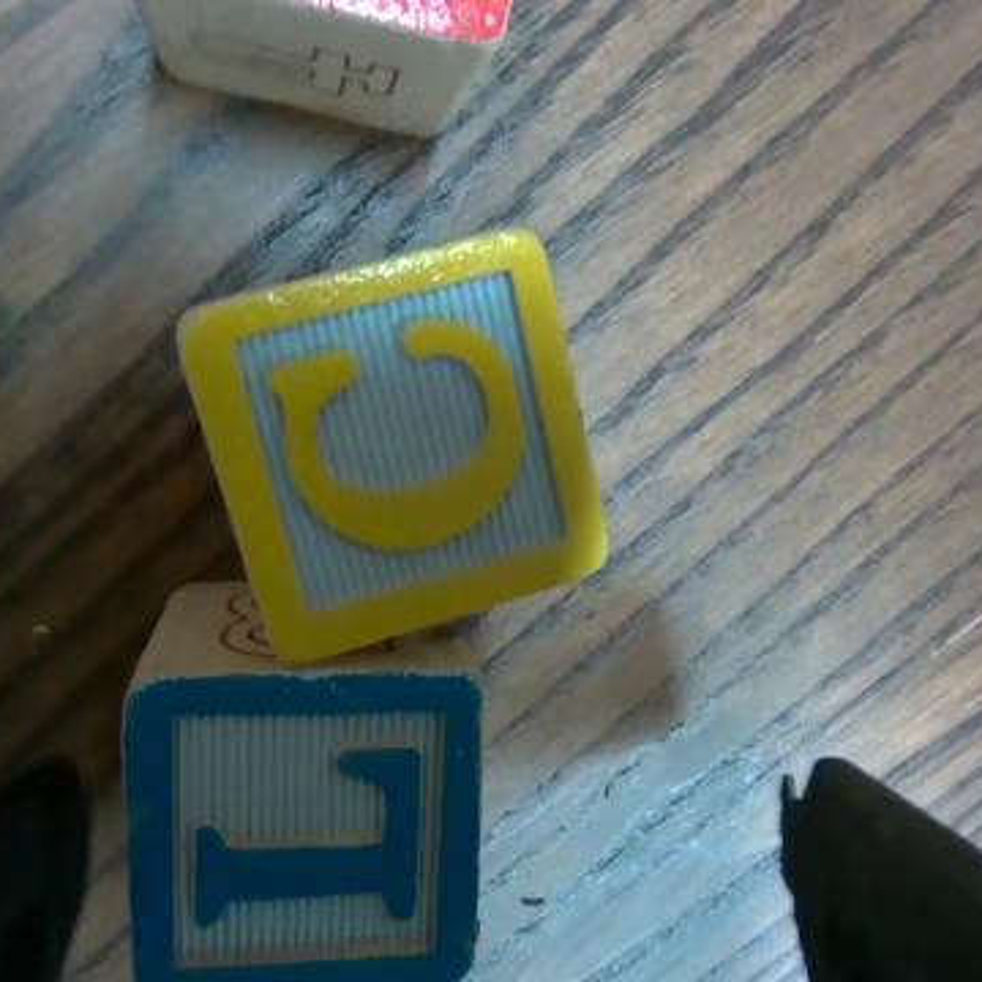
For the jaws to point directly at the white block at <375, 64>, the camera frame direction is up.
